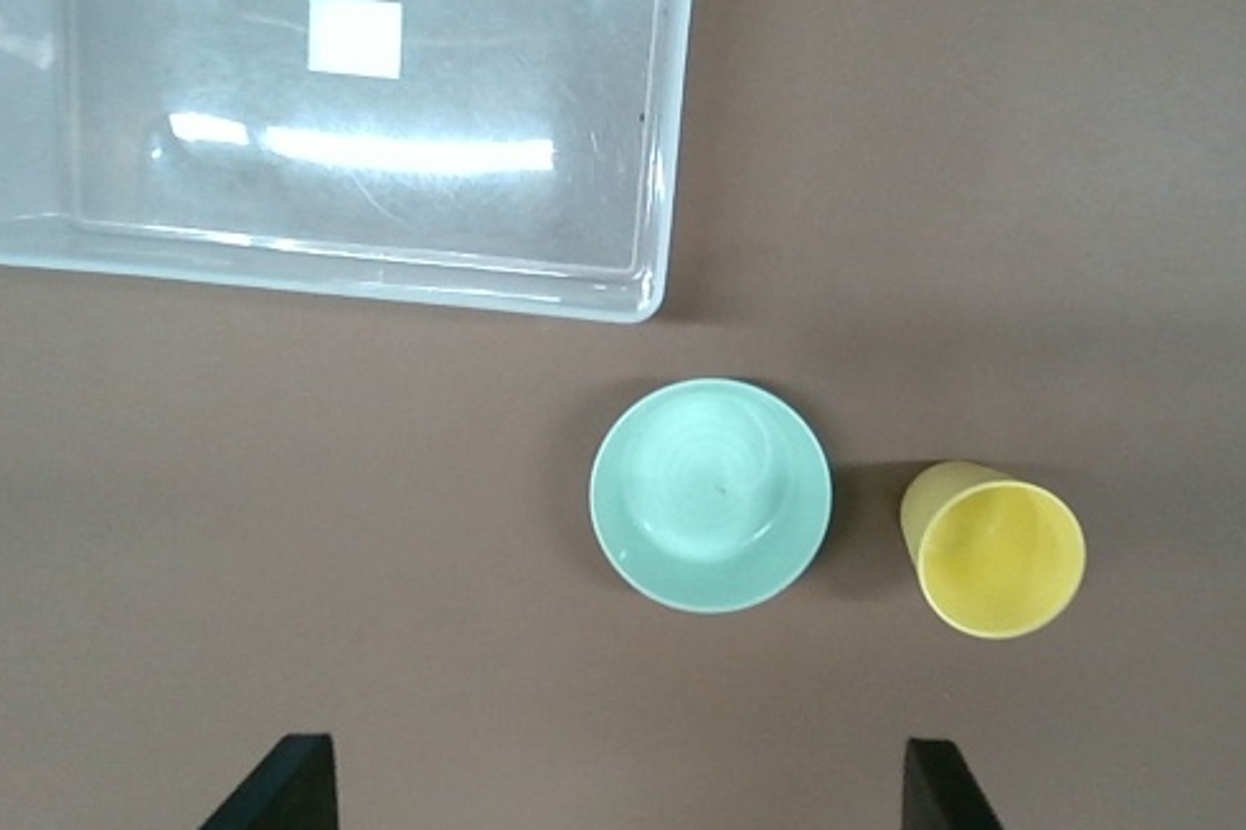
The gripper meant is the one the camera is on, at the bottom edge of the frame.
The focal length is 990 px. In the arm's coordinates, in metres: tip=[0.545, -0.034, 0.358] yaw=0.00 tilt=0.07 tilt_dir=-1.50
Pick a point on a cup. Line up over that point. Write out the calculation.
Cup: at (996, 544)
Spot straight below the gripper: (657, 434)
Gap right in the picture ~ 0.176 m
Gap up in the picture ~ -0.059 m
Picture right, in the arm's axes = (cos(yaw), sin(yaw)) = (cos(0.00), sin(0.00)) = (1.000, 0.000)
Picture up, in the arm's axes = (-sin(yaw), cos(yaw)) = (0.000, 1.000)
Move = gap right * picture right + gap up * picture up = 0.176 * (1.000, 0.000) + (-0.059) * (0.000, 1.000) = (0.176, -0.059) m
Goal = tip + move = (0.545, -0.034) + (0.176, -0.059) = (0.721, -0.093) m
Distance to move = sqrt(0.176**2 + (-0.059)**2) = 0.186 m
Lined up before moving (within 0.02 m)? 0.186 >= 0.02, so no
